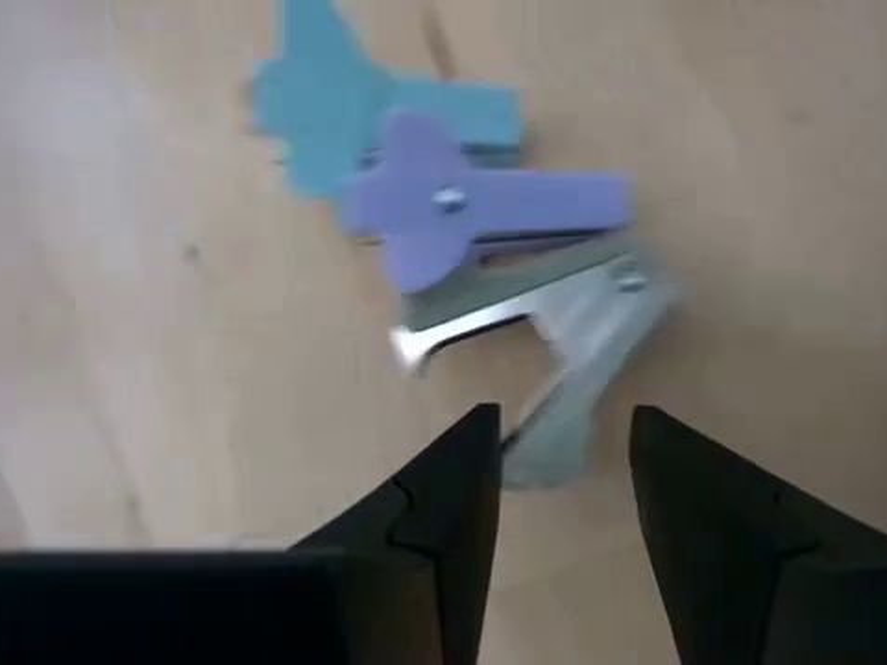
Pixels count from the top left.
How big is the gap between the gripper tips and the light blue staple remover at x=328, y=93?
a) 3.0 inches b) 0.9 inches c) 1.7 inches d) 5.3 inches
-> a
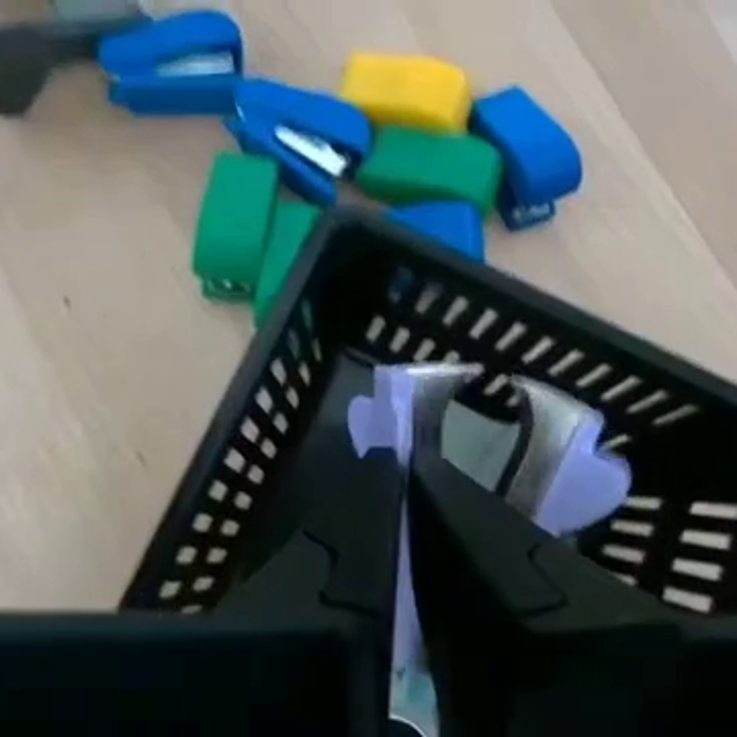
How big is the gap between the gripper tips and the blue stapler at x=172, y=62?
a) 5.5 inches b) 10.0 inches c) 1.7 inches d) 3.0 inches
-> a
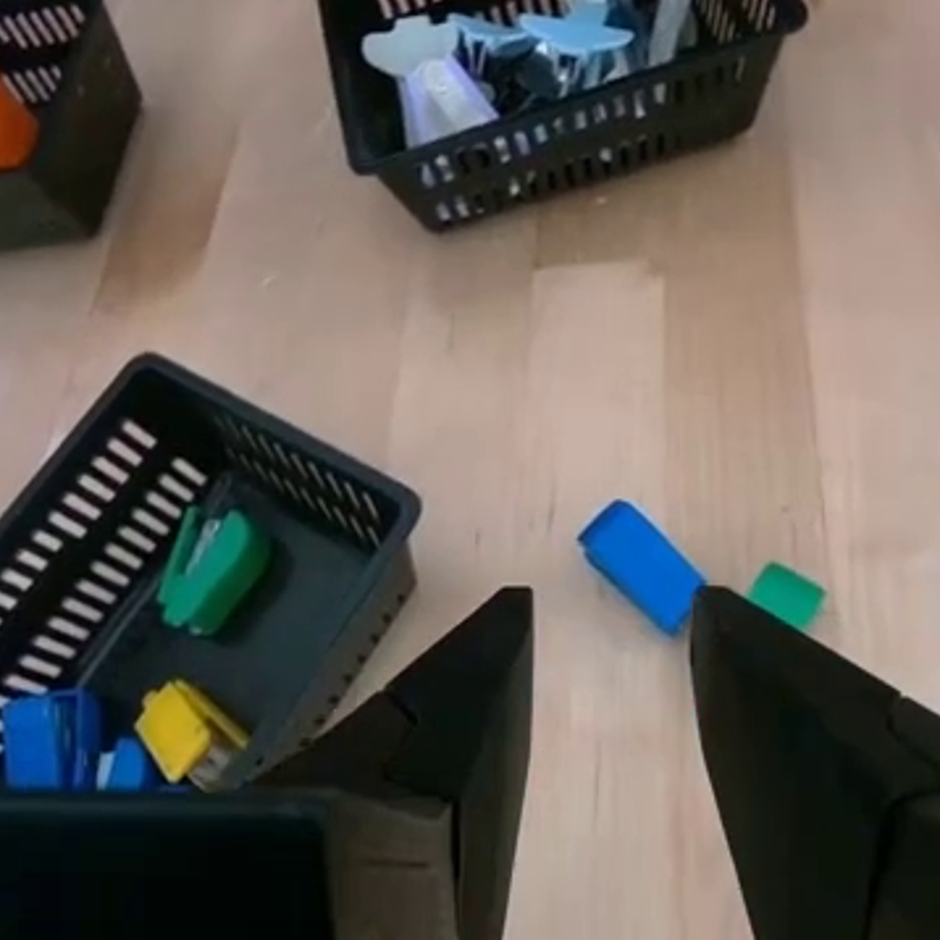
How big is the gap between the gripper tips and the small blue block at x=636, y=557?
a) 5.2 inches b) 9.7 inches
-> a
